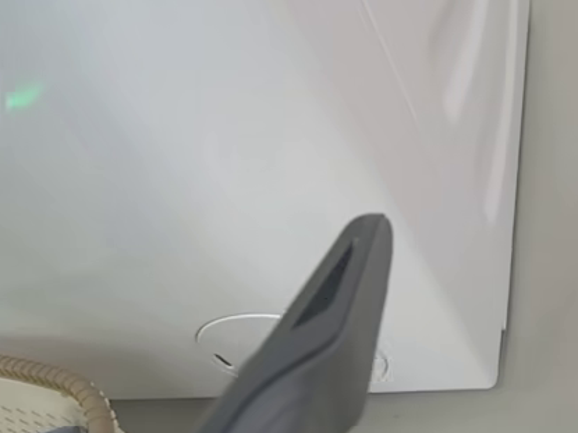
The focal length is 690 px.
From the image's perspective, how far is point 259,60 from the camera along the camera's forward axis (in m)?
0.222

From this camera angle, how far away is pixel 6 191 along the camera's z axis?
0.321 metres

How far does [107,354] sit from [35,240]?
115mm

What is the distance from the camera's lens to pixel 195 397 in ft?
1.612

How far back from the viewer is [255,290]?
34.3cm

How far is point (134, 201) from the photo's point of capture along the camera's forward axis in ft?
0.996

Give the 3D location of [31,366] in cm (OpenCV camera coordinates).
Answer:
(-12.4, 7.4, 41.0)

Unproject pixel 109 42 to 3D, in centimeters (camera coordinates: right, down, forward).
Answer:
(-5.4, -5.5, 23.3)

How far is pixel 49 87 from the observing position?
0.259 metres

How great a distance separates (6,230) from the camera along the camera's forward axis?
34.9 cm

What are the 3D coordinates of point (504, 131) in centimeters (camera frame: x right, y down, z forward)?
(14.7, -5.7, 46.0)

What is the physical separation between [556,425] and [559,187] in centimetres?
17.4

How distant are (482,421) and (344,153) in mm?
233

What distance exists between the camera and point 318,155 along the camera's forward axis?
25.1cm

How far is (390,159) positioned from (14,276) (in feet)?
0.682

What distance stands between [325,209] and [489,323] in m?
0.156

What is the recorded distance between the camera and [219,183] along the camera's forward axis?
0.280 m

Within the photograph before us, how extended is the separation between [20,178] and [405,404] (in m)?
0.251
